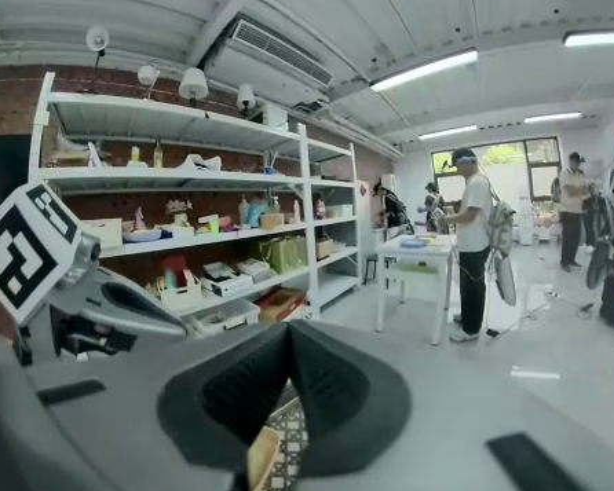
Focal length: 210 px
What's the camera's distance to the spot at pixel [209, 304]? Depth: 1.27 meters.
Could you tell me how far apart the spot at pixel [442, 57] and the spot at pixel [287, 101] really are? My estimate is 1.81 meters.
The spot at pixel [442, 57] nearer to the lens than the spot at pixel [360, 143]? yes
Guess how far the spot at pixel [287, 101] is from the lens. Its depth is about 2.20 meters.
